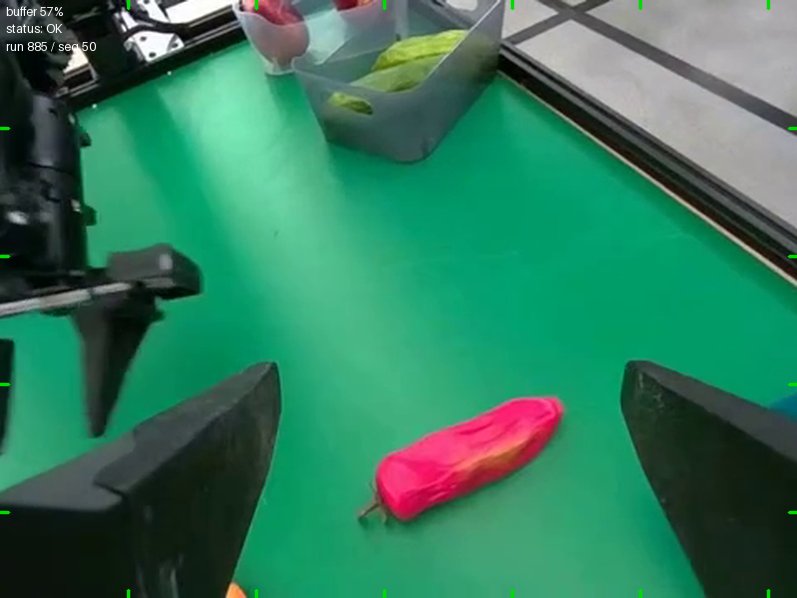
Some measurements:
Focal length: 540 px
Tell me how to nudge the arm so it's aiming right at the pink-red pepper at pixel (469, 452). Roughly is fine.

Right by 3 centimetres, down by 14 centimetres

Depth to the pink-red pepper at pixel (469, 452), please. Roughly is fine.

31 centimetres

